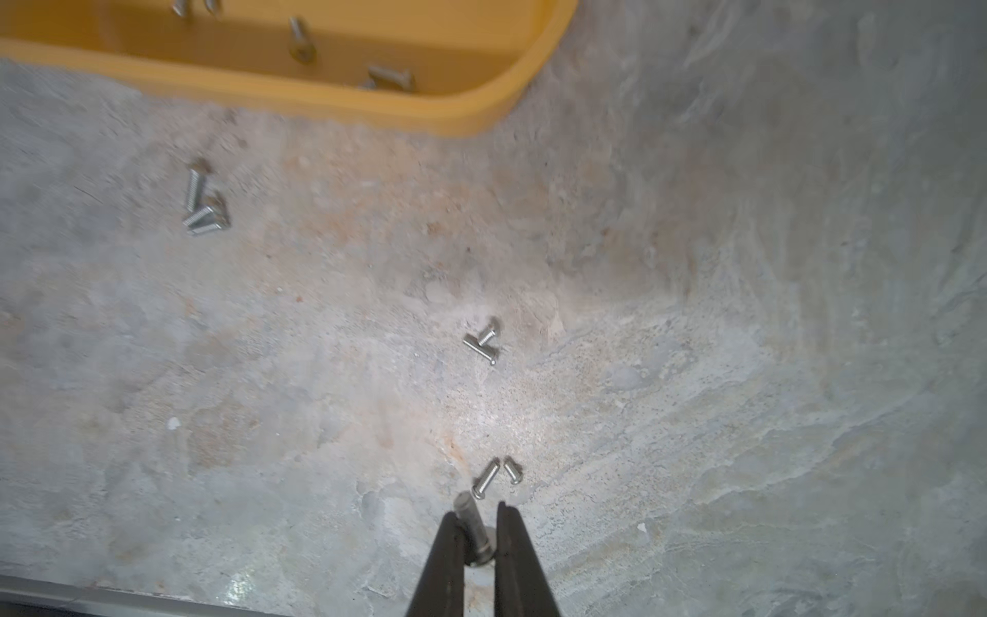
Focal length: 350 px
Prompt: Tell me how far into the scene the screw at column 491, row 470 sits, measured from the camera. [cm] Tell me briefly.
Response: Looks like 21.4 cm.

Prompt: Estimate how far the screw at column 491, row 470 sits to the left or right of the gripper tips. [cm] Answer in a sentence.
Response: My estimate is 0.7 cm to the right.

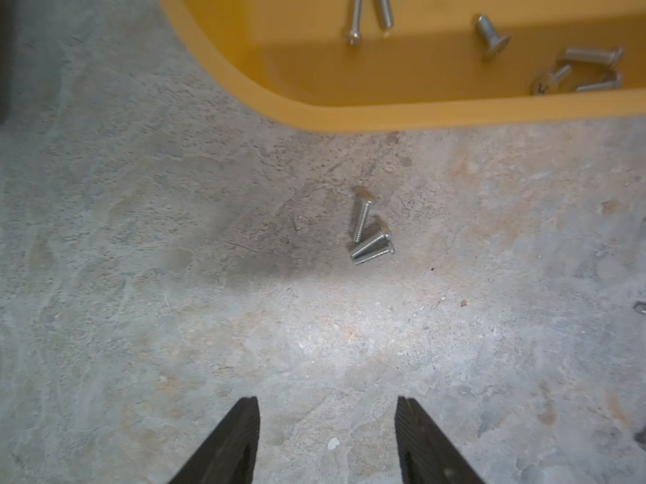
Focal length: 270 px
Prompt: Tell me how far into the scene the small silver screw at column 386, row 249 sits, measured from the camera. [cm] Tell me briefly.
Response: Looks like 14.4 cm.

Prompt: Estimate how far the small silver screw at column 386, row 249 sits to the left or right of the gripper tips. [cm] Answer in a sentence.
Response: My estimate is 3.0 cm to the right.

